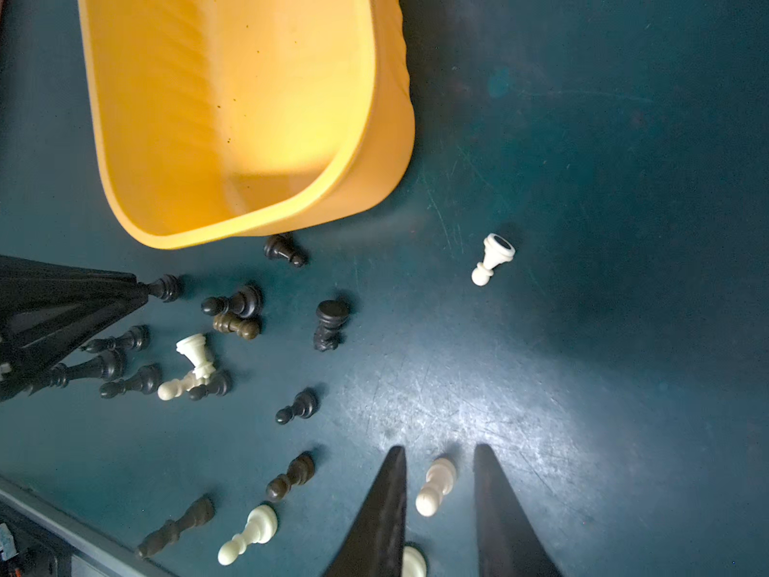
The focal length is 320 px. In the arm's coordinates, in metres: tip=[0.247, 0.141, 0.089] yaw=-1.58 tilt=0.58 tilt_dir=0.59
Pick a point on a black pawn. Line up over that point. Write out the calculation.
Black pawn: at (303, 407)
Spot straight below the gripper: (484, 387)
Error right in the image ≈ -0.112 m
Error up in the image ≈ -0.021 m
Image right, in the arm's axes = (cos(yaw), sin(yaw)) = (cos(-1.58), sin(-1.58)) = (-0.009, -1.000)
Image up, in the arm's axes = (-sin(yaw), cos(yaw)) = (1.000, -0.009)
Move = error right * image right + error up * image up = -0.112 * (-0.009, -1.000) + (-0.021) * (1.000, -0.009) = (-0.020, 0.112) m
Target = tip + move = (0.247, 0.141) + (-0.020, 0.112) = (0.227, 0.253) m
Distance to move = sqrt((-0.020)^2 + 0.112^2) = 0.114 m
Lined up before moving (within 0.02 m)? 0.114 >= 0.02, so no
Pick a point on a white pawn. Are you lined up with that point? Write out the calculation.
White pawn: at (499, 251)
Spot straight below the gripper: (484, 387)
Error right in the image ≈ 0.010 m
Error up in the image ≈ 0.066 m
Image right, in the arm's axes = (cos(yaw), sin(yaw)) = (cos(-1.58), sin(-1.58)) = (-0.009, -1.000)
Image up, in the arm's axes = (-sin(yaw), cos(yaw)) = (1.000, -0.009)
Move = error right * image right + error up * image up = 0.010 * (-0.009, -1.000) + 0.066 * (1.000, -0.009) = (0.066, -0.011) m
Target = tip + move = (0.247, 0.141) + (0.066, -0.011) = (0.313, 0.130) m
Distance to move = sqrt(0.066^2 + (-0.011)^2) = 0.067 m
Lined up (within 0.02 m)? 0.067 >= 0.02, so no
